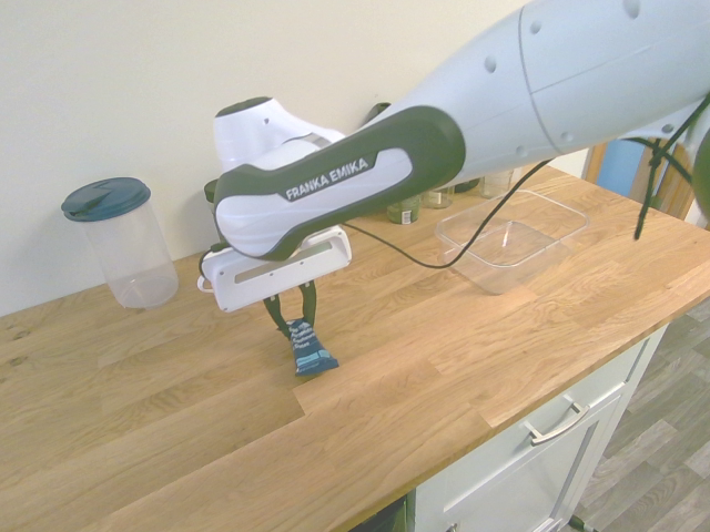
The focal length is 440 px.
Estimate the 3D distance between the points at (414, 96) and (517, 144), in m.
0.08
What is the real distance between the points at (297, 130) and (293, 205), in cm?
12.8
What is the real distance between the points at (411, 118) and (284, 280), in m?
0.35
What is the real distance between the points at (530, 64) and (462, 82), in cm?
4.5
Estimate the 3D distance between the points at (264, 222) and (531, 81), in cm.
23.8
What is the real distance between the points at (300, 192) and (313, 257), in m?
0.25
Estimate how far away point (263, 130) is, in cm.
47.4
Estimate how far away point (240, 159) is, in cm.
48.7
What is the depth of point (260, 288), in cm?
59.1
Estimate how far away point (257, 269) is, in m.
0.58
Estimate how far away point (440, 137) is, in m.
0.31
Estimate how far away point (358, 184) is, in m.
0.35
